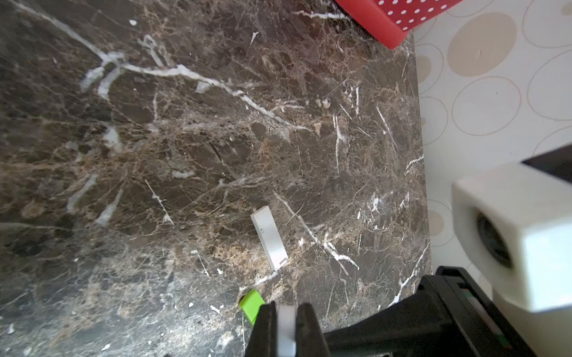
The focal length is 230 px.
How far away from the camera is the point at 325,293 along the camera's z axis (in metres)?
0.266

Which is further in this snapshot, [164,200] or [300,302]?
[300,302]

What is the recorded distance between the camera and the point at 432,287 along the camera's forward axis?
123mm

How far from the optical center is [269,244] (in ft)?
0.687

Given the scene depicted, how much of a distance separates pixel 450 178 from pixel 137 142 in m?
0.587

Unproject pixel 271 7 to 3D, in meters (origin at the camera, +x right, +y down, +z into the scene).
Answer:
(-0.015, -0.163, 0.240)

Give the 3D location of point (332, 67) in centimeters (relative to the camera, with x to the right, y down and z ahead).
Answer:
(5.9, -13.3, 29.9)

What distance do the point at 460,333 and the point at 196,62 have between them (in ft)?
0.751

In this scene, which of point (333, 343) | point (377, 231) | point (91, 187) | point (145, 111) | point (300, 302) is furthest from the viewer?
point (377, 231)

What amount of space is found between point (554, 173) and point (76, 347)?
0.227 metres

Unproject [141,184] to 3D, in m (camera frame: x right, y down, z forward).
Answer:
(-0.098, 0.004, 0.154)

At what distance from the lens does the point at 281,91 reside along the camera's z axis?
9.48 inches

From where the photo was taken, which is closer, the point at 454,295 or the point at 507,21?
the point at 454,295

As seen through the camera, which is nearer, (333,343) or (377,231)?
(333,343)

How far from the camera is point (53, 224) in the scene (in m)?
0.126

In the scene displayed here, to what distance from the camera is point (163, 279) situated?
6.23 inches

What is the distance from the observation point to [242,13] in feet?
0.711

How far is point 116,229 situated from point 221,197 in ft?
0.239

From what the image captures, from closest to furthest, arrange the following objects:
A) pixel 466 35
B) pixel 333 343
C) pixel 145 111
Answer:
pixel 333 343 < pixel 145 111 < pixel 466 35

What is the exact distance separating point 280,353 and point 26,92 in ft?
0.578

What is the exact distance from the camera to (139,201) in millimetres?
153

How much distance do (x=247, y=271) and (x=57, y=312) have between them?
4.79 inches

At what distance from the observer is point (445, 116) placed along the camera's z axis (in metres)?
0.512
